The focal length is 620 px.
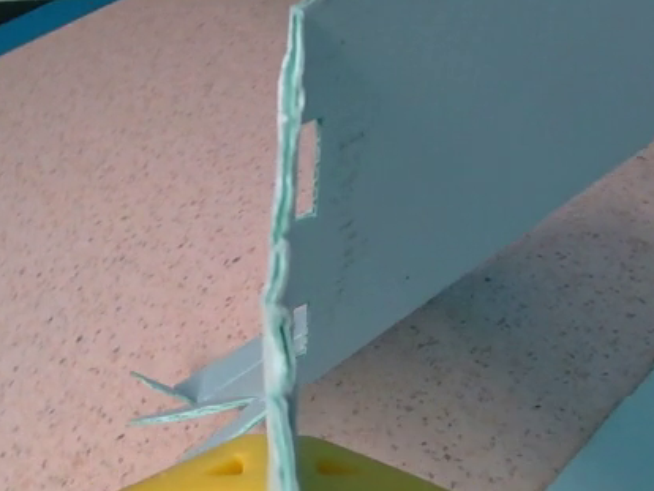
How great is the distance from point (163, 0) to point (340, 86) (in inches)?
23.39

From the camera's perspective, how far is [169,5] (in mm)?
608

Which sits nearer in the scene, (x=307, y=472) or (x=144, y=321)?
(x=307, y=472)

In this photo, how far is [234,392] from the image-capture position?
32.3 cm

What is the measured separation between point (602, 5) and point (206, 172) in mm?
332

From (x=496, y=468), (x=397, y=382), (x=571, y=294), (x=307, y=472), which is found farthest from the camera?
(x=571, y=294)

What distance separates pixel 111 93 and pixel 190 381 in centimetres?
30.1

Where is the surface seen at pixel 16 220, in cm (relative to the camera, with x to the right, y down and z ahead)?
(-22.5, -1.8, 42.9)

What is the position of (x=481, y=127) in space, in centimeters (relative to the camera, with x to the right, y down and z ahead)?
(3.3, -2.5, 13.5)

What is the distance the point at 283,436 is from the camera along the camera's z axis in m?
0.079

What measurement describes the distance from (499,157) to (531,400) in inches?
7.54

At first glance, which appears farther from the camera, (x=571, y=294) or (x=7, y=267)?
(x=7, y=267)

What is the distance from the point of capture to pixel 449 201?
14.5cm

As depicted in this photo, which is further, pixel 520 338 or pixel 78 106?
pixel 78 106

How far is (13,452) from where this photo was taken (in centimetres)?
31.3

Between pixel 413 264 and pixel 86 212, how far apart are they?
0.336 metres

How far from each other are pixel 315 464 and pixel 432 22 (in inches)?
2.79

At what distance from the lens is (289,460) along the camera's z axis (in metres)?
0.076

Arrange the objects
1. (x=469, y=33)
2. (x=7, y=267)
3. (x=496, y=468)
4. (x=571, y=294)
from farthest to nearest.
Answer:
(x=7, y=267)
(x=571, y=294)
(x=496, y=468)
(x=469, y=33)

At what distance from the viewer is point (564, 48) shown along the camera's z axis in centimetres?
14.0

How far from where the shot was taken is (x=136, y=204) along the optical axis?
1.397 ft

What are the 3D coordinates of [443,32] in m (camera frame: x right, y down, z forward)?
(0.019, -0.036, 0.106)

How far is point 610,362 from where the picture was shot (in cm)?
31.4
